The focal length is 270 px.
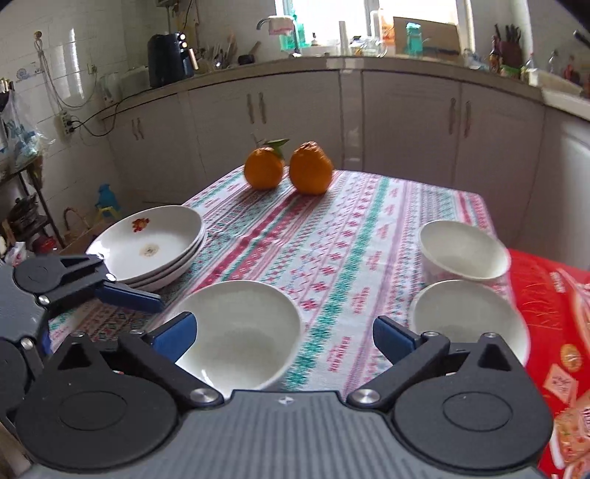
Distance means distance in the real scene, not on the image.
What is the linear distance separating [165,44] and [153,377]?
1604mm

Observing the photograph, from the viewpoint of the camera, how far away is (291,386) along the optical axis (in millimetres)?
210

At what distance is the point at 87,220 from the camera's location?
150.2 cm

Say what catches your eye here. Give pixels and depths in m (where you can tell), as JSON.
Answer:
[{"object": "patterned cloth", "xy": [332, 258], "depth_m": 0.344}, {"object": "table", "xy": [369, 235], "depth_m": 0.377}, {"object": "red packet", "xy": [553, 331]}]

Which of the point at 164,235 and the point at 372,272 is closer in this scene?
the point at 372,272

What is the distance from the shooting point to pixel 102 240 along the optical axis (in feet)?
1.157

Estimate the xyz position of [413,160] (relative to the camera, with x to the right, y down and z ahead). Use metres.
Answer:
(0.507, -0.369, 0.970)

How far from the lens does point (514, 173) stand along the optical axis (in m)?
0.782

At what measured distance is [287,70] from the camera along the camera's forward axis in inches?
36.11

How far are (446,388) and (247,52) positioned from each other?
1816 mm

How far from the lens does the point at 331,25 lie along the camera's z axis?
1149 millimetres

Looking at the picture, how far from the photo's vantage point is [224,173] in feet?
4.491

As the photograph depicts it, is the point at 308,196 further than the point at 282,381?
Yes

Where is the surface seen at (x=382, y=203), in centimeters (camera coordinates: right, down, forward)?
(16.7, -8.6, 45.1)

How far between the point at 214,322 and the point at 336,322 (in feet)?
0.385

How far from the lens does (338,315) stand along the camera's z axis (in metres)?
0.270

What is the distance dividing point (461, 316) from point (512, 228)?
1.098 meters

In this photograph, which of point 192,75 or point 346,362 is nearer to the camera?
point 346,362
